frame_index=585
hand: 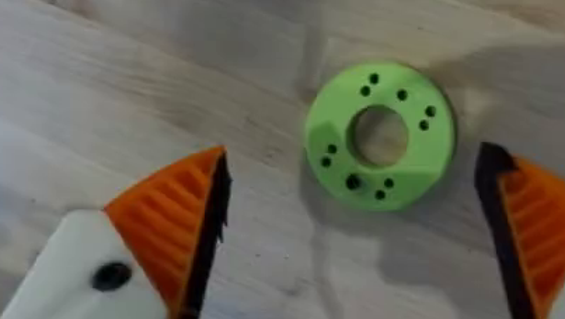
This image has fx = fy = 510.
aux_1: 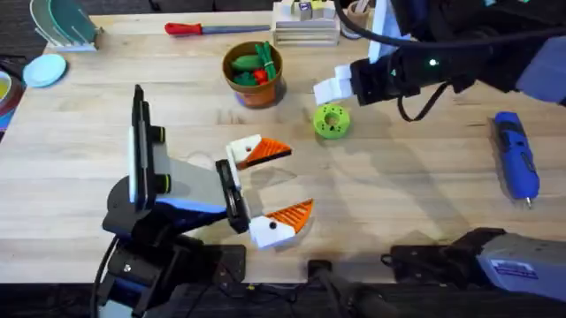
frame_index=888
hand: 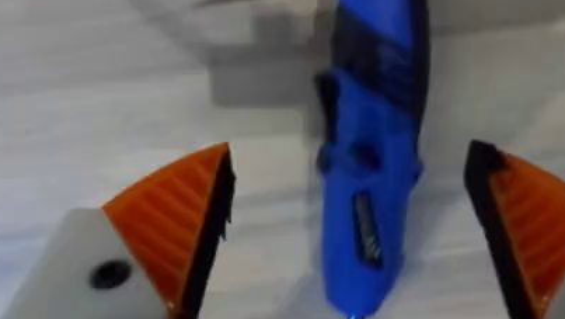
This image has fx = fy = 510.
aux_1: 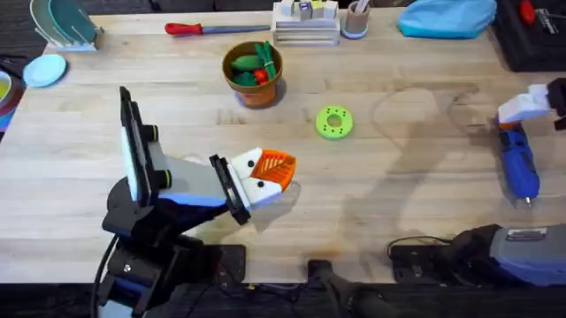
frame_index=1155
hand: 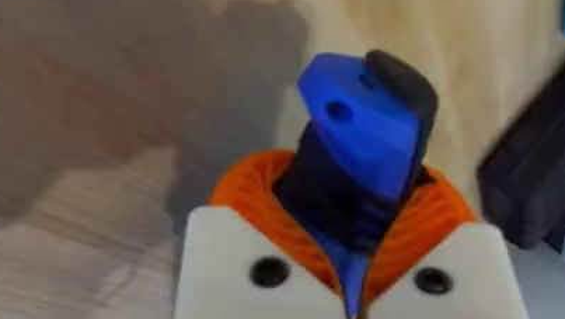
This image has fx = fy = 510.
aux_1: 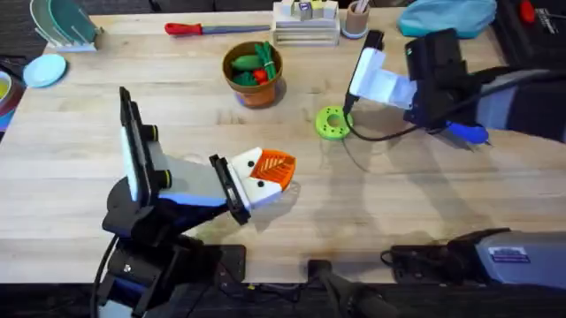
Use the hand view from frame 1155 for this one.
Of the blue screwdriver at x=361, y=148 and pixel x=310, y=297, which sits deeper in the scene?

the blue screwdriver at x=361, y=148

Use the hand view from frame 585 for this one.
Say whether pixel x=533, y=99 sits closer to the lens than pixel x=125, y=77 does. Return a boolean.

true

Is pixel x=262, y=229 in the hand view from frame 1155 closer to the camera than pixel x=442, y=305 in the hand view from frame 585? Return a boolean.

true

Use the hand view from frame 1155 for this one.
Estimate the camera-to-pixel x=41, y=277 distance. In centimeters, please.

around 18.9 cm

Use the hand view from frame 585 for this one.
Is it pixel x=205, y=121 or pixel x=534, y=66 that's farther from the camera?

pixel x=205, y=121

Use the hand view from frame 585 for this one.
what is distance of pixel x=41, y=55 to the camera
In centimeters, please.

around 38.6 cm

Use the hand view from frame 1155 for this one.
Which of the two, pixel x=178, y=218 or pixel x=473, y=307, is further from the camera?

pixel x=178, y=218

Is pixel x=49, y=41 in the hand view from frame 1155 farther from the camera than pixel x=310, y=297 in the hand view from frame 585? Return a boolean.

false

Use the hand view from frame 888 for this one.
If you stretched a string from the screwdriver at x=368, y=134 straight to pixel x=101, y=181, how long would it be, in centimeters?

around 15.5 cm

